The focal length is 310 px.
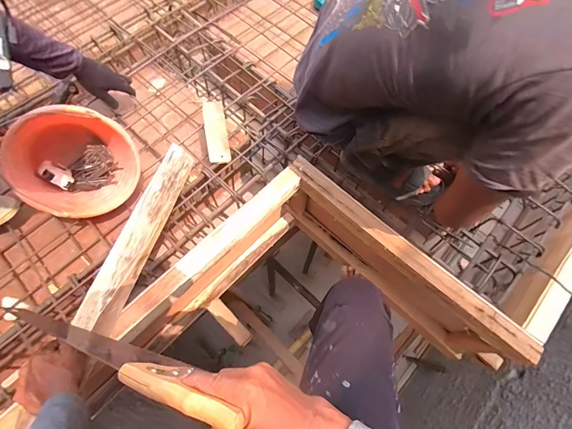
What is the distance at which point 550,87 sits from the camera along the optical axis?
0.298 metres

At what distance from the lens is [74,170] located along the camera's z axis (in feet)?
2.558

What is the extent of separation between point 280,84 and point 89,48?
26.39 inches

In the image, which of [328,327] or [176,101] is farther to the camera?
[176,101]

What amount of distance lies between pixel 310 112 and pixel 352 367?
0.435 meters

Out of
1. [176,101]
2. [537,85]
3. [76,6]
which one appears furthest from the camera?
[76,6]

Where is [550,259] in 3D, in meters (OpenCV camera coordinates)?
(0.623, 0.106, 0.721)

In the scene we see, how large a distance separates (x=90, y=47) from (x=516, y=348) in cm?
147.0

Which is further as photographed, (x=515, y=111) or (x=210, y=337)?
(x=210, y=337)

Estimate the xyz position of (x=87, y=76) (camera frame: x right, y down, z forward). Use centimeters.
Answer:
(-51.3, -35.7, 79.0)

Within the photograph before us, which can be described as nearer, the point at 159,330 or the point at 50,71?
the point at 50,71

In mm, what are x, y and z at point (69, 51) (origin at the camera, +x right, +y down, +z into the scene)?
(-500, -376, 707)

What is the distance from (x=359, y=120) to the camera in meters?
0.570

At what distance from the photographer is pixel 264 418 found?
0.990 ft

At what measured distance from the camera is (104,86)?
2.796ft

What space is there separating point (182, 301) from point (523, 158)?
81.7 cm

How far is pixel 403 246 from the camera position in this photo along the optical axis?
679 millimetres

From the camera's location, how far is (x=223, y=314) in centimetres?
100.4

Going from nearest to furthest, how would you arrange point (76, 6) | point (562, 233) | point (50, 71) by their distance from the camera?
point (50, 71) → point (562, 233) → point (76, 6)

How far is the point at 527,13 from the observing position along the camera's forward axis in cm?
29.3

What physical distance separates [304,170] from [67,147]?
59.0cm

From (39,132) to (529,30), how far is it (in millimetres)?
844

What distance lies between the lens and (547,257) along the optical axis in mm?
737
